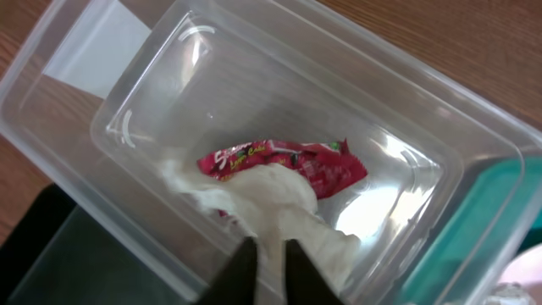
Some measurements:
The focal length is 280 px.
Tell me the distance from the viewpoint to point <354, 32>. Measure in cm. 16.3 cm.
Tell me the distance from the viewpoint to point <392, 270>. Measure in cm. 23.1 cm.
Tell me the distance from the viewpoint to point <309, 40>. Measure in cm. 20.5 cm.
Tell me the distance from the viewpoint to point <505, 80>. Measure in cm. 24.1 cm.
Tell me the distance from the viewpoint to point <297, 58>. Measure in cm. 26.8 cm.
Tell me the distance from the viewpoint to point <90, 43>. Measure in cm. 22.2 cm.
